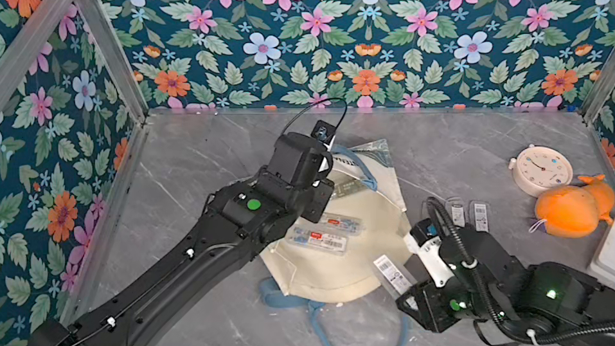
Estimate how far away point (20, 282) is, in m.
0.84
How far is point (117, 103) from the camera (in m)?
1.19
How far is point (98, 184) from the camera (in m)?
1.10
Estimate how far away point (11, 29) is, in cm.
80.9
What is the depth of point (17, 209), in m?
0.84
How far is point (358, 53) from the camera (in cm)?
113.9
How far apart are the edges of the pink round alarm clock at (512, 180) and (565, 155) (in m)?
0.15
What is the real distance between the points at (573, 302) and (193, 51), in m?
0.96
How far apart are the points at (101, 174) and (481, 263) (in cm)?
92.3
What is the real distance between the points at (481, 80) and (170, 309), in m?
0.94
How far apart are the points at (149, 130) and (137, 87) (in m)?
0.11
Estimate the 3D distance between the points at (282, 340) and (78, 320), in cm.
49.9
